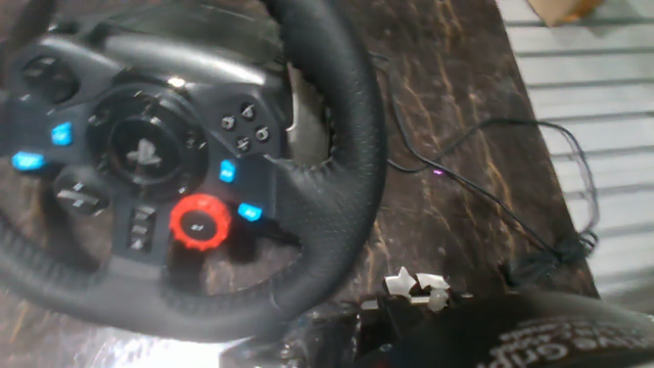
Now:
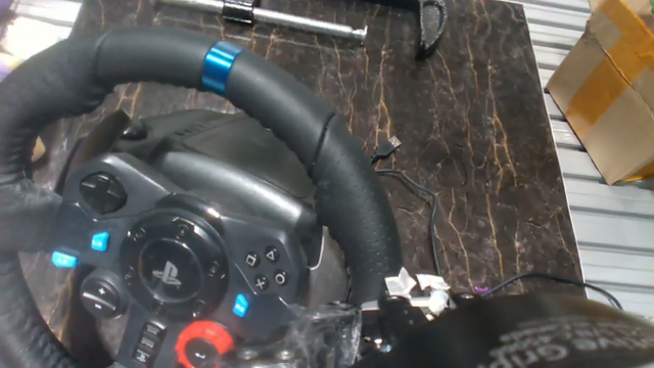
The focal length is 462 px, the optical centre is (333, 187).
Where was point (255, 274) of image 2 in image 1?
[235, 136]
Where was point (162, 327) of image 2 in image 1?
[151, 211]
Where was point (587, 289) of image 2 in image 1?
[541, 128]
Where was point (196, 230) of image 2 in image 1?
[162, 102]
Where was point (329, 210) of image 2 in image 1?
[300, 45]
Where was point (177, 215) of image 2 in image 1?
[138, 89]
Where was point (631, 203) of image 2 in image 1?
[571, 42]
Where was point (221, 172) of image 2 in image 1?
[170, 49]
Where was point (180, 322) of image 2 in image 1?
[167, 203]
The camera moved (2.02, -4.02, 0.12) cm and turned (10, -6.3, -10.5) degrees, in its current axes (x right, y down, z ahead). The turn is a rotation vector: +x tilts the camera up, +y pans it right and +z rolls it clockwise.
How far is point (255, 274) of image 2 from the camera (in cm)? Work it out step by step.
In image 1: (235, 136)
Lens distortion: small
With the camera's turn undone = (235, 136) rotated by (-10, 6.3, 10.5) degrees = (291, 205)
Parallax in y = 205 − 274 = -69 px
Pixels from centre = 205 − 187 = 18 px
Depth = (focal length × move down − pixels from centre × move ahead) / parallax = (462 × (-4.02) − 18 × 0.12) / (-69) = (-1857.24 − 2.16) / (-69) = -1859.4 / (-69) = 26.9 cm
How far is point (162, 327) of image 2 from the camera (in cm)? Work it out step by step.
In image 1: (151, 211)
Lens distortion: small
With the camera's turn undone = (151, 211) rotated by (-10, 6.3, 10.5) degrees = (196, 262)
Parallax in y = 262 − 327 = -65 px
Pixels from centre = 262 − 187 = 75 px
Depth = (focal length × move down − pixels from centre × move ahead) / parallax = (462 × (-4.02) − 75 × 0.12) / (-65) = (-1857.24 − 9) / (-65) = -1866.24 / (-65) = 28.7 cm
